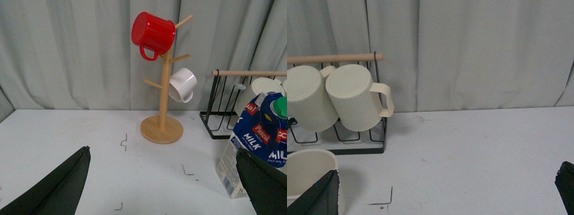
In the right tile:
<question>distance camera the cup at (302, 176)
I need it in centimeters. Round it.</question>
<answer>About 38 cm.</answer>
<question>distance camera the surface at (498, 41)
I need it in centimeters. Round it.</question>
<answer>About 54 cm.</answer>
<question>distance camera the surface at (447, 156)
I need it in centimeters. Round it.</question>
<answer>About 50 cm.</answer>
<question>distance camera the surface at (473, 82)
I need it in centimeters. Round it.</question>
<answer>About 59 cm.</answer>
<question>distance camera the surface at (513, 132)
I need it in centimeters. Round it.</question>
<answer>About 57 cm.</answer>
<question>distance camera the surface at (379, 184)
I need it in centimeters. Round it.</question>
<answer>About 44 cm.</answer>
